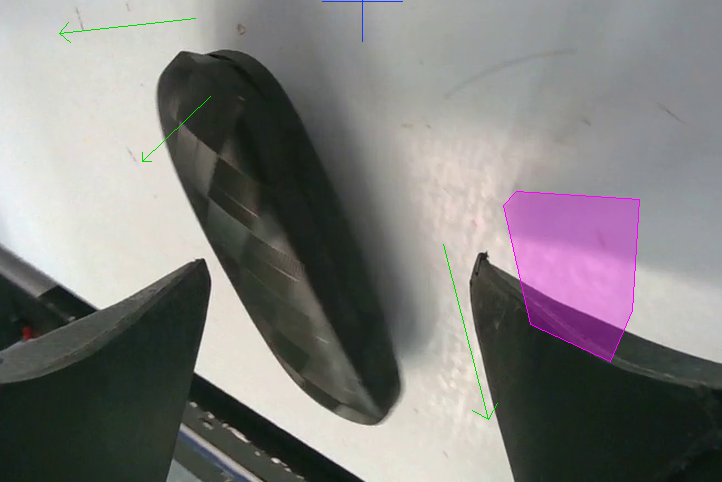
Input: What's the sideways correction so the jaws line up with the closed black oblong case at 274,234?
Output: left by 2.1 centimetres
